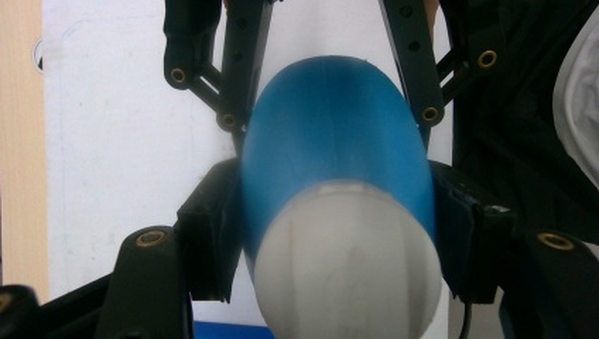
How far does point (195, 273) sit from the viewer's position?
7.4 centimetres

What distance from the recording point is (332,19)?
348mm

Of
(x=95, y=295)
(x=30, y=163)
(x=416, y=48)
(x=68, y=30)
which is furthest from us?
(x=30, y=163)

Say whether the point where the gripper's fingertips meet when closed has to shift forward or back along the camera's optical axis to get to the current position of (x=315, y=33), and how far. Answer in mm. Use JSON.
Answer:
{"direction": "forward", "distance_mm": 237}

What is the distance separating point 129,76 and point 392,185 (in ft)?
1.336

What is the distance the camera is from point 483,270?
0.071 m

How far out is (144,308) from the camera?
0.168 ft

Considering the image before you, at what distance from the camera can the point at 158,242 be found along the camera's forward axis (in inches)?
2.69

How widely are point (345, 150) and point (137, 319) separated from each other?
47 mm

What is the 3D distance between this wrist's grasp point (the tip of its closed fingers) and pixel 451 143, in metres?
0.275

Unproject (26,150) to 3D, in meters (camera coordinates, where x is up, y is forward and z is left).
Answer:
(0.027, 0.418, 0.376)

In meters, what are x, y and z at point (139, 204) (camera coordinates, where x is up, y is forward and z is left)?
(-0.043, 0.383, 0.202)

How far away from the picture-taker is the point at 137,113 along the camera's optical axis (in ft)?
1.247

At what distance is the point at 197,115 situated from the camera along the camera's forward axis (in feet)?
1.216

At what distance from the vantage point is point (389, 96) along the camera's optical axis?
8.0 cm

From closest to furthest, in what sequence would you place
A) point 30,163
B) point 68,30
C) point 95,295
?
1. point 95,295
2. point 68,30
3. point 30,163

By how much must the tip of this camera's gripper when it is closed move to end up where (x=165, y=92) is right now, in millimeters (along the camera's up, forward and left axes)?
(102, 261, 174)

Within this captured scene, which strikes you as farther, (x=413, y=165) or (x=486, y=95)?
(x=486, y=95)

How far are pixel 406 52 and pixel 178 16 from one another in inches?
2.69

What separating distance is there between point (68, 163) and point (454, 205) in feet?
1.523

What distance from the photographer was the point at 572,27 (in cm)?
39.2

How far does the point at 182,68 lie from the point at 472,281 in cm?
10.3

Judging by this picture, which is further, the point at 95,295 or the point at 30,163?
the point at 30,163

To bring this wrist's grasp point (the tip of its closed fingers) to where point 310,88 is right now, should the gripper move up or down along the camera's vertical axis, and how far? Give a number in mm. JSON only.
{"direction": "up", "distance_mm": 26}

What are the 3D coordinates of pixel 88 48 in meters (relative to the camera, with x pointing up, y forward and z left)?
(0.154, 0.385, 0.268)

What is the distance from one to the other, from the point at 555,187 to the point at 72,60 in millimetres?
648

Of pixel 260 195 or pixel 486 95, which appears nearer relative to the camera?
pixel 260 195
